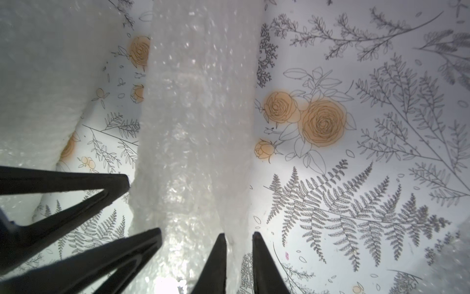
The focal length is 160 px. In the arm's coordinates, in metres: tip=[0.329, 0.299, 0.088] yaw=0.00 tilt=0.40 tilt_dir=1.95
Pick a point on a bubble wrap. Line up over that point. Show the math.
Bubble wrap: at (57, 36)
Spot straight below the gripper: (249, 194)
Gap right in the image ~ -0.139 m
Gap up in the image ~ 0.123 m
Image right, in the arm's axes = (cos(yaw), sin(yaw)) = (cos(0.00), sin(0.00)) = (1.000, 0.000)
Image up, in the arm's axes = (-sin(yaw), cos(yaw)) = (0.000, 1.000)
Move = gap right * image right + gap up * image up = -0.139 * (1.000, 0.000) + 0.123 * (0.000, 1.000) = (-0.139, 0.123) m
Goal = tip + move = (0.329, 0.299) + (-0.139, 0.123) = (0.190, 0.422) m
Distance to move = sqrt((-0.139)**2 + 0.123**2) = 0.186 m
Lined up already (within 0.02 m)? 0.186 >= 0.02, so no
